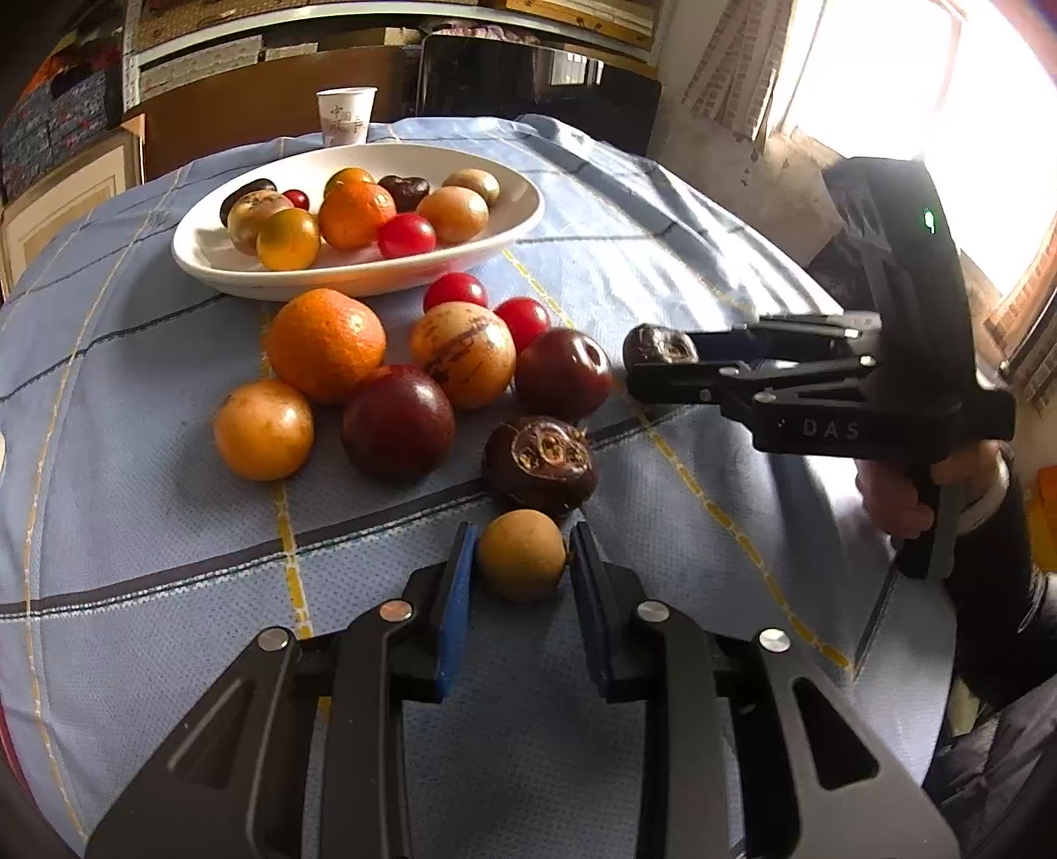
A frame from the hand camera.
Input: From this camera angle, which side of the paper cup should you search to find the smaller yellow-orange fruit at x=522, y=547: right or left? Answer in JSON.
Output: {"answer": "right"}
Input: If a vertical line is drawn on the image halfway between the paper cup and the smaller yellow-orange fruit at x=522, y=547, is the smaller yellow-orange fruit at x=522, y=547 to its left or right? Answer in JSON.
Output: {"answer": "right"}
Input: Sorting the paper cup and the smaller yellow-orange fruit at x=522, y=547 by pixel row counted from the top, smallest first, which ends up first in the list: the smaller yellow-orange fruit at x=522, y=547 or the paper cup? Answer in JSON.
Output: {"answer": "the paper cup"}
